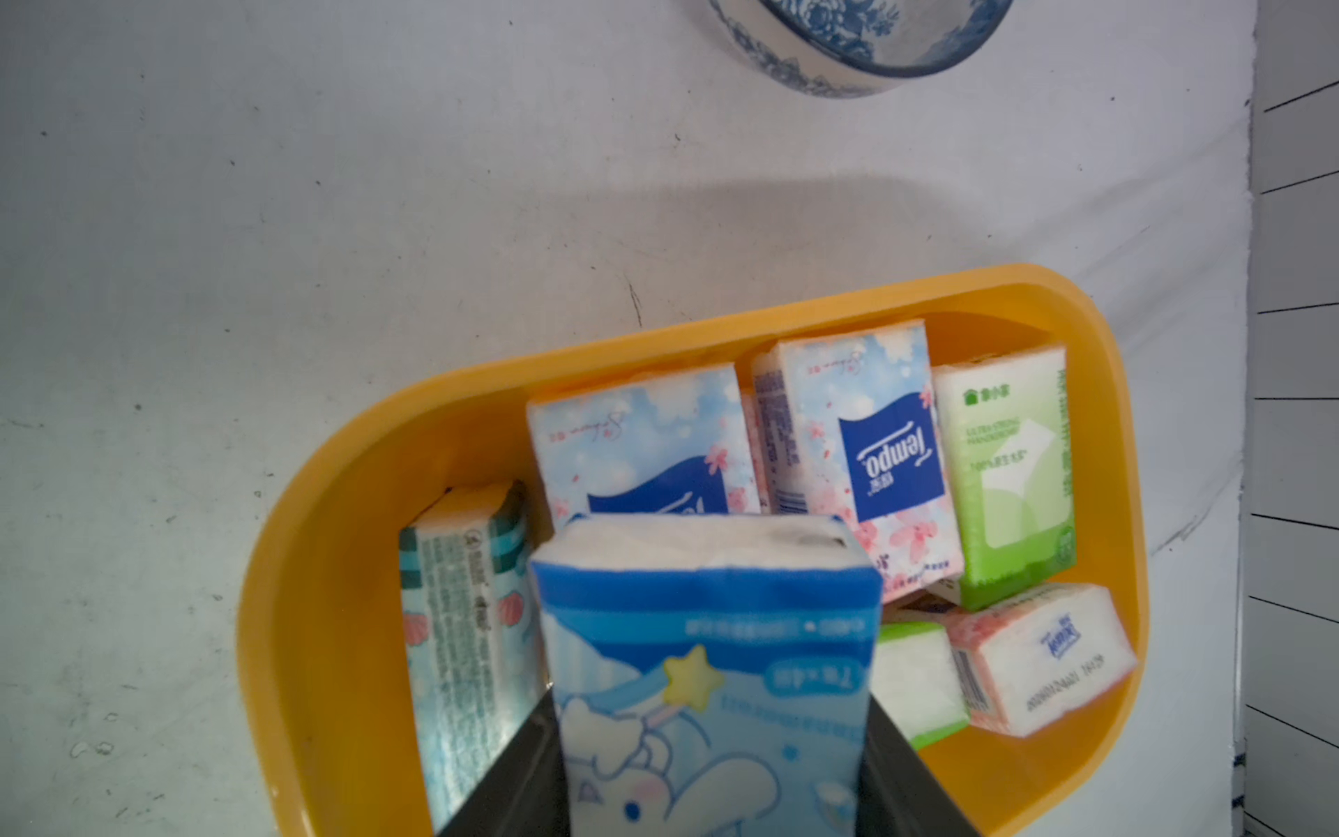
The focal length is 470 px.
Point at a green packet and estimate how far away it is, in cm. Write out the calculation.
Location: (1001, 399)
Endpoints: (1002, 357), (1002, 599)
Size in pixels = 599 - 357 = 242 px
Real size: about 7.0 cm
Depth = focal length * real size / size in pixels = 470 * 7.0 / 242 = 13.6 cm
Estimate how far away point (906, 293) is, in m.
0.122
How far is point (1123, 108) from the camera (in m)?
0.232
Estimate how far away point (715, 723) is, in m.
0.069
